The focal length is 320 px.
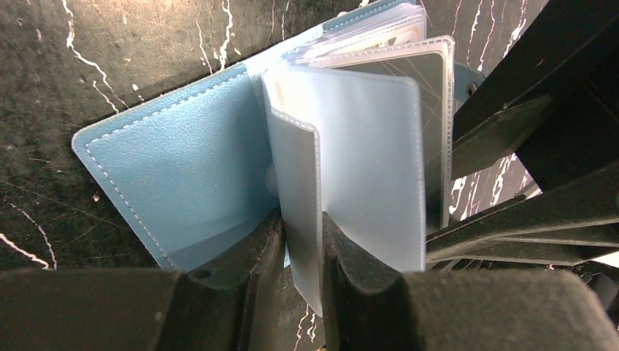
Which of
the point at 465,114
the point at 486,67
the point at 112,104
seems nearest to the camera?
the point at 112,104

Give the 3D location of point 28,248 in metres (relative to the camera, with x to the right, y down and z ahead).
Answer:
(-0.083, 0.021, 0.094)

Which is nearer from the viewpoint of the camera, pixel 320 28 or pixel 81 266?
pixel 81 266

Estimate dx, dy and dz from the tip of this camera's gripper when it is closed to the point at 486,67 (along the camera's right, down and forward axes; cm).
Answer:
(14.3, -10.3, 9.1)

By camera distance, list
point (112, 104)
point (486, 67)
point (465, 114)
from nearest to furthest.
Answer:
point (112, 104) → point (465, 114) → point (486, 67)

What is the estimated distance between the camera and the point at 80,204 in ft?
0.32

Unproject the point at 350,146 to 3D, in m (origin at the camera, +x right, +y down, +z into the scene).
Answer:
(0.017, -0.011, 0.111)

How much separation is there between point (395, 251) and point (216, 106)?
0.09 metres

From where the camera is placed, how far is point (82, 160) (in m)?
0.09

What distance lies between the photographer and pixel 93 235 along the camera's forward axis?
10.4 cm

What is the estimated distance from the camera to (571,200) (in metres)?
0.10

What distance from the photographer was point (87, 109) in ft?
0.30

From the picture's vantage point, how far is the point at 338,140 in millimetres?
113

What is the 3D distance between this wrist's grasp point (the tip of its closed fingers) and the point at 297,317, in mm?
84

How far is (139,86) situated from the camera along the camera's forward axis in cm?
9.8

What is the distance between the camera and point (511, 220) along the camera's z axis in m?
0.11

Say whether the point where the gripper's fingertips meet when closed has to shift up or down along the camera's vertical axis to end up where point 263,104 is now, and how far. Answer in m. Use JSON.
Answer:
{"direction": "up", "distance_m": 0.047}

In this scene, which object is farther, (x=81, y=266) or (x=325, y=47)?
(x=325, y=47)

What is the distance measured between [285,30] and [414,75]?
0.173 feet

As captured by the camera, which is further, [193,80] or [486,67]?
[486,67]

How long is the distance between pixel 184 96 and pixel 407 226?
90 mm

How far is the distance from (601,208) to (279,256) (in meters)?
0.11

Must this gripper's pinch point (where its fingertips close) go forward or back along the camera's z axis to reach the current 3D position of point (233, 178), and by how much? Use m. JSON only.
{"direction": "back", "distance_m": 0.021}

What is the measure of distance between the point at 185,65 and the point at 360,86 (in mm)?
58

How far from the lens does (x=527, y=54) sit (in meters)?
0.11

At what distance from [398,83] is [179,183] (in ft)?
0.27

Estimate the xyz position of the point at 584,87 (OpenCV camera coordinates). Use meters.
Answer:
(0.106, -0.034, 0.118)
